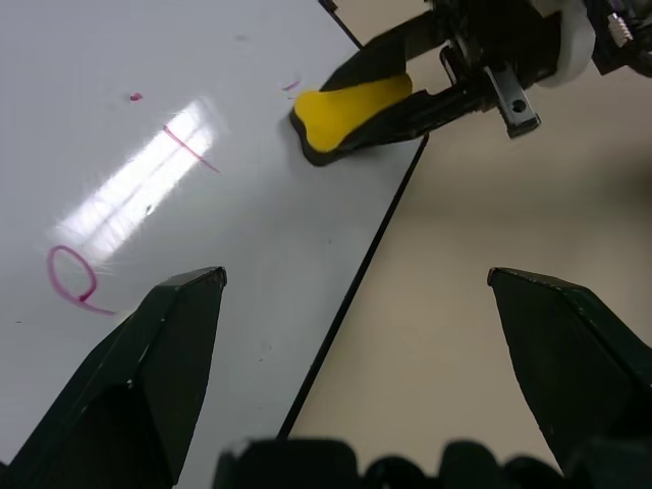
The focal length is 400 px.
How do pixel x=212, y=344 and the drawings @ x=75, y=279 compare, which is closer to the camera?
pixel x=212, y=344
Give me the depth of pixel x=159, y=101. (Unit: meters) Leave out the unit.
0.188
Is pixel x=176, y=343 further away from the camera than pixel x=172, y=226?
no
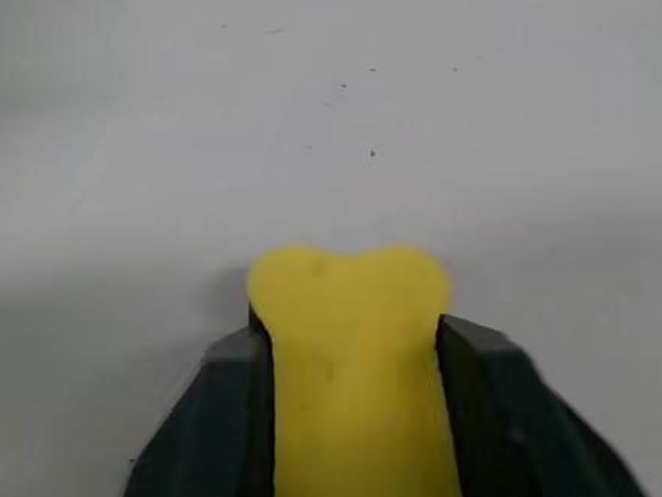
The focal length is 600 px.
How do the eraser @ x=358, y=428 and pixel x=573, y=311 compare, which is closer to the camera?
eraser @ x=358, y=428
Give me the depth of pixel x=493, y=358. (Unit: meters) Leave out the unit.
0.077
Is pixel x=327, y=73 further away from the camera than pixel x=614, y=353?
yes
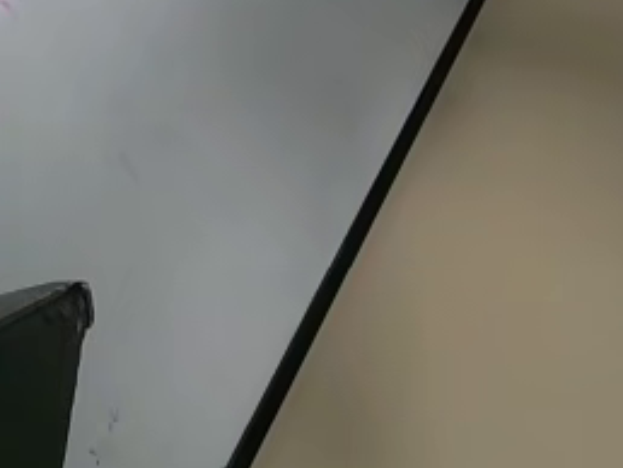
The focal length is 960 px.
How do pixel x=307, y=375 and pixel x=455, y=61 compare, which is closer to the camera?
pixel x=307, y=375
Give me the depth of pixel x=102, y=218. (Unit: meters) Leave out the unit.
0.186
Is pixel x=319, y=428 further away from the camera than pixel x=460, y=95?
no
